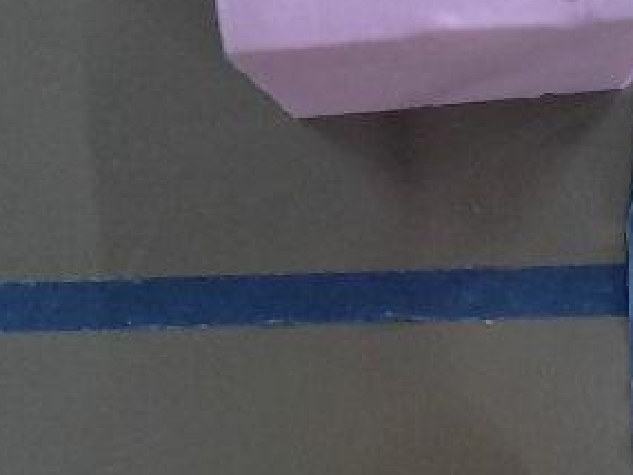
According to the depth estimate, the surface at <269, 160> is 19.8 cm from the camera.
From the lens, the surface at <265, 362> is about 19.6 cm away.
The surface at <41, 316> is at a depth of 20.2 cm.
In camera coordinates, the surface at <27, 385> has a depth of 20.2 cm.
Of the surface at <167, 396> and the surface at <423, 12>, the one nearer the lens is the surface at <423, 12>.
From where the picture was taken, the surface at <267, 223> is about 19.7 cm away.
